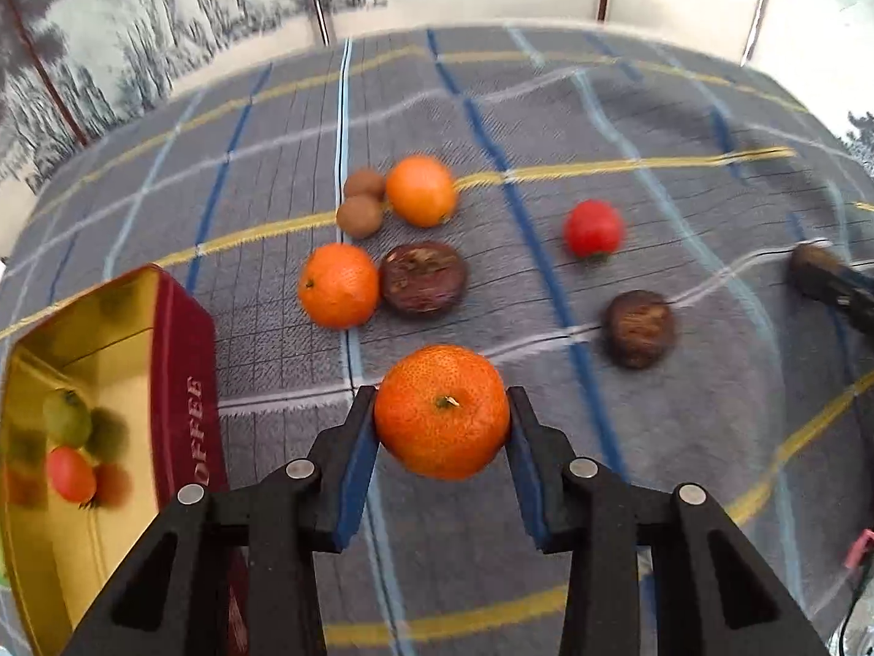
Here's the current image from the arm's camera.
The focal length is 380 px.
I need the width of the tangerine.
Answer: 37 millimeters
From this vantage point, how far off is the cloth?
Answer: 141 millimeters
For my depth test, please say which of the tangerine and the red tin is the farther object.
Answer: the red tin
